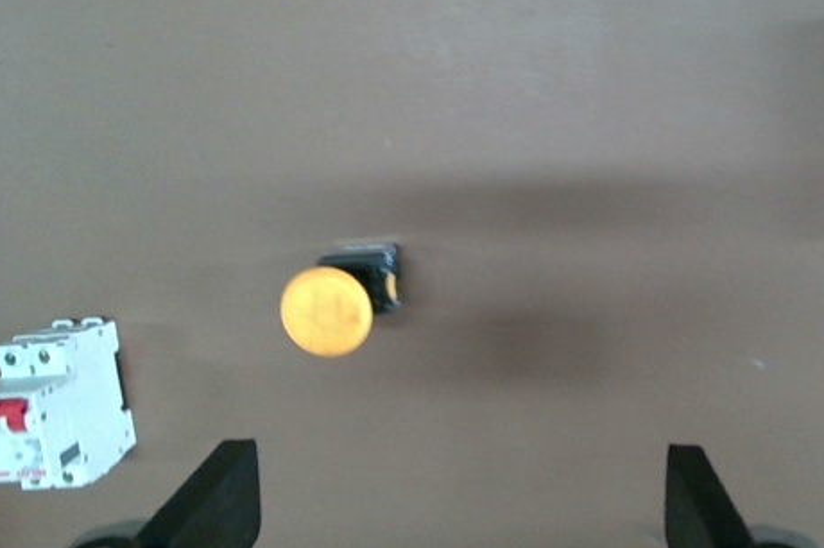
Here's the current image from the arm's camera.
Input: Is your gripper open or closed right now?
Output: My gripper is open.
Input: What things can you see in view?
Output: Yellow push button, white circuit breaker, gripper fingers
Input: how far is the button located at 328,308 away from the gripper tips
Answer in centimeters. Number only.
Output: 14.8
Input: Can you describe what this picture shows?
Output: A yellow push button with a black base and a white circuit breaker with a red switch lie on a plain brownish-grey surface, with my two dark gripper fingers visible at the bottom.
